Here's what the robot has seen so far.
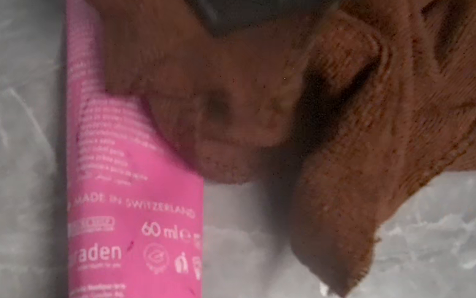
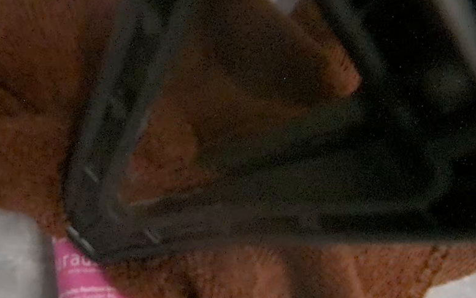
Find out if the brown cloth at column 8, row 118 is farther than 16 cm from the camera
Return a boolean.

False

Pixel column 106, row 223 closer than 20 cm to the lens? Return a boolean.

True

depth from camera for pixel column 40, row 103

7.9 cm.

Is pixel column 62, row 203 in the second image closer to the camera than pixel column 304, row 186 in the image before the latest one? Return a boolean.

True

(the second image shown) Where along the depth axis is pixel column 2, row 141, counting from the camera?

7.5 cm.

